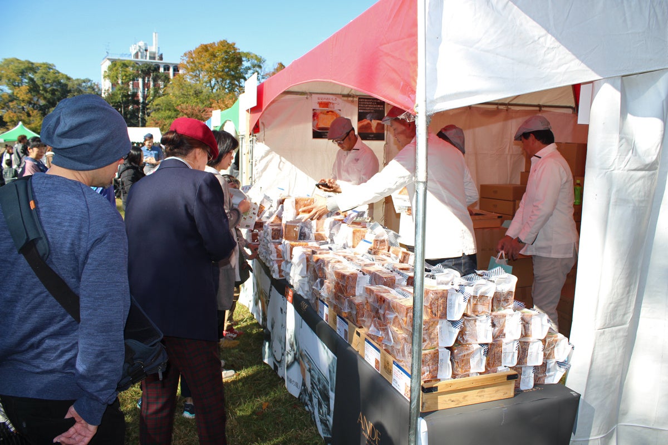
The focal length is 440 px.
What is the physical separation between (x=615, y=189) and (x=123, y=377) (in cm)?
214

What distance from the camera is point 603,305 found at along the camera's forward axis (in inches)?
81.2

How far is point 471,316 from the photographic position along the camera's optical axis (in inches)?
69.1

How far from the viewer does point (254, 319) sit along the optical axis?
4656 millimetres

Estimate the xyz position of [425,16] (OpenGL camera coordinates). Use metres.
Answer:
(0.33, 0.74, -1.56)

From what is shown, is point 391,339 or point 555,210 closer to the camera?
point 391,339

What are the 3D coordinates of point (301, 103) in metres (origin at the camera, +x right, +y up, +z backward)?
(-0.43, 1.61, -5.96)

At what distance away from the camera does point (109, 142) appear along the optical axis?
4.07ft

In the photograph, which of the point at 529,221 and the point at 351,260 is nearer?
the point at 351,260

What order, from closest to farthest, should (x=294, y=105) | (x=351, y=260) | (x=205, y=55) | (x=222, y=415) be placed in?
(x=222, y=415)
(x=351, y=260)
(x=294, y=105)
(x=205, y=55)

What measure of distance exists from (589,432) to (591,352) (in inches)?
15.7

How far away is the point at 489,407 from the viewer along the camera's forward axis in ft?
5.69

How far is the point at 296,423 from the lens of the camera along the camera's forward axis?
2.84 meters

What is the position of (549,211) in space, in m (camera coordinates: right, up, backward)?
(1.48, 0.08, -3.00)

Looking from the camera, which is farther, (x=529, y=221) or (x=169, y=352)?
(x=529, y=221)

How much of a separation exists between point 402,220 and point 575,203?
2506 millimetres

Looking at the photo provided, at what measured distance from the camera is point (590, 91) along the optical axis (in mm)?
2100

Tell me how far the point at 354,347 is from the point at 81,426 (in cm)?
122

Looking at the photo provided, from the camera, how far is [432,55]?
1623 mm

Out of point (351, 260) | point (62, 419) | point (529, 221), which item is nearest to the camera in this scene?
point (62, 419)

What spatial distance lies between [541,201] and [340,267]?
1.61 meters

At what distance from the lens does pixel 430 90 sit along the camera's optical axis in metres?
1.61

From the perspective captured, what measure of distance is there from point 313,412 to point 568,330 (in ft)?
8.47
